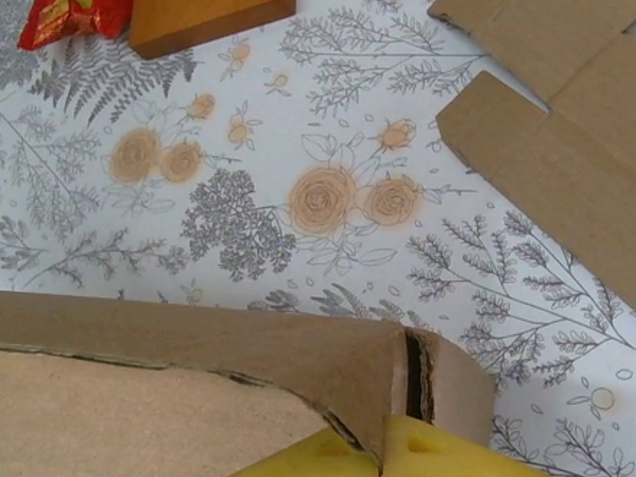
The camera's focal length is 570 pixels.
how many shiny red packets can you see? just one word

one

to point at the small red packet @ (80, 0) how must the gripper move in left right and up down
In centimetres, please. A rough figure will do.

21 centimetres to the left; 5 centimetres up.

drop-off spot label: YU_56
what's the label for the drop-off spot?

the drop-off spot label is YU_56.

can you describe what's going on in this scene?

a cardboard box with an open top fills the lower left, with yellow gripper fingers at its edge. behind it is a white surface printed with grey plants and orange-tan flowers. there's more cardboard on the right, and a shiny red packet and a brown wooden-looking object at the top left.

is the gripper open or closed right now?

the yellow fingers look closed, with a piece of cardboard pinched between them.

